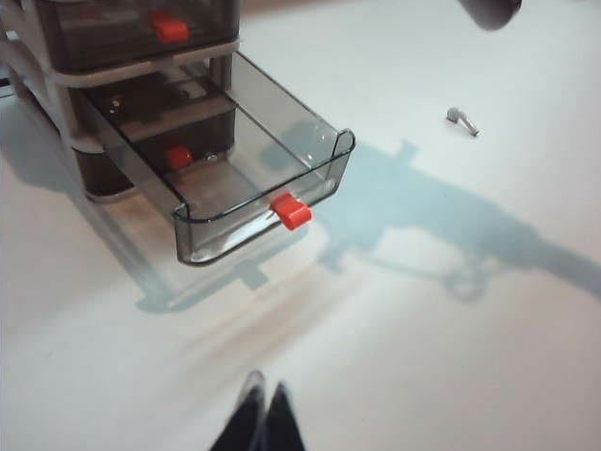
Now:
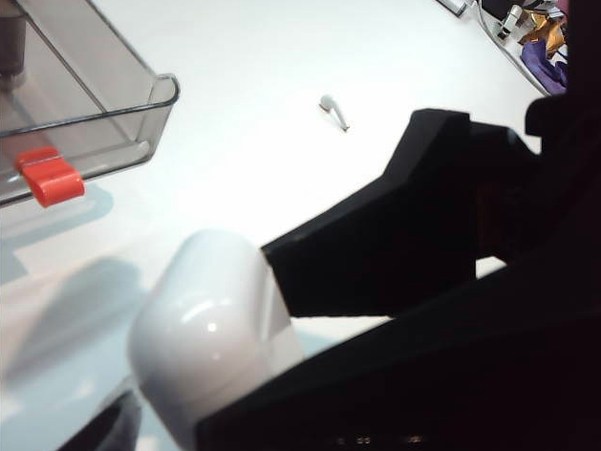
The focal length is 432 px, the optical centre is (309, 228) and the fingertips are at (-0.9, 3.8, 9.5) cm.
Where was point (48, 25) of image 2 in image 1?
[251, 107]
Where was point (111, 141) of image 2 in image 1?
[312, 182]
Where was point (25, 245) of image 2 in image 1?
[262, 261]
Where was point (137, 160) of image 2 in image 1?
[329, 192]
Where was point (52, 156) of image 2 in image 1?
[289, 197]
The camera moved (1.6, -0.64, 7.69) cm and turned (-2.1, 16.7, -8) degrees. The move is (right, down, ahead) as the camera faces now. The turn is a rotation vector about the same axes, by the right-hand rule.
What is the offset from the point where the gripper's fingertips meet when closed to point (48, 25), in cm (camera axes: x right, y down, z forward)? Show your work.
In image 1: (251, 107)
Lens distortion: small
Without the rotation = (251, 107) rotated by (2.1, -16.7, 8) degrees = (134, 62)
Parallax in x = 134 - 48 = 86 px
Pixels from centre = 134 - 309 = -175 px
Depth = (focal length · move right - pixels from centre · move ahead) / parallax = (432 · 1.6 - (-175) · 7.69) / 86 = (691.2 - (-1345.75)) / 86 = 2036.95 / 86 = 23.7 cm
Right of the camera = (x - centre x) · depth / focal length = (48 - 309) · 23.7 / 432 = -14.3 cm
Down from the camera = (y - centre y) · depth / focal length = (25 - 228) · 23.7 / 432 = -11.1 cm
Offset = (right, down, depth) - fingertips = (-14.3, -11.1, 23.7) - (-0.9, 3.8, 9.5) = (-13.4, -14.9, 14.2) cm
Is that point where the fingertips would close? no
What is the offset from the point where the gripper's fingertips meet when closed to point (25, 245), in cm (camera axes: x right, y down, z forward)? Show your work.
In image 1: (262, 261)
Lens distortion: small
Without the rotation = (262, 261) rotated by (2.1, -16.7, 8) degrees = (124, 230)
Parallax in x = 124 - 25 = 99 px
Pixels from centre = 124 - 309 = -185 px
Depth = (focal length · move right - pixels from centre · move ahead) / parallax = (432 · 1.6 - (-185) · 7.69) / 99 = (691.2 - (-1422.65)) / 99 = 2113.85 / 99 = 21.4 cm
Right of the camera = (x - centre x) · depth / focal length = (25 - 309) · 21.4 / 432 = -14.1 cm
Down from the camera = (y - centre y) · depth / focal length = (245 - 228) · 21.4 / 432 = 0.8 cm
Offset = (right, down, depth) - fingertips = (-14.1, 0.8, 21.4) - (-0.9, 3.8, 9.5) = (-13.2, -3.0, 11.9) cm
Is that point where the fingertips would close? no
